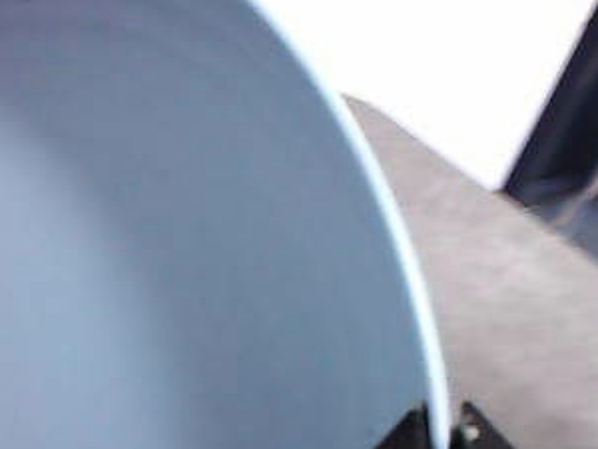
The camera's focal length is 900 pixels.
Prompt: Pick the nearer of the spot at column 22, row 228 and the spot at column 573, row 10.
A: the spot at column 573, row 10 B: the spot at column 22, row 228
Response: B

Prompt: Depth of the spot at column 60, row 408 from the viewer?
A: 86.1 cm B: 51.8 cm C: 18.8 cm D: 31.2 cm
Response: C

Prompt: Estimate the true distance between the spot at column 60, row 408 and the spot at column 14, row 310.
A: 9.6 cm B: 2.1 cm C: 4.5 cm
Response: B

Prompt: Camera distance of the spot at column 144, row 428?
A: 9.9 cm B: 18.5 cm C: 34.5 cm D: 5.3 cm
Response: B

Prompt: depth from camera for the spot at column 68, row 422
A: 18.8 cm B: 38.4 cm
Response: A

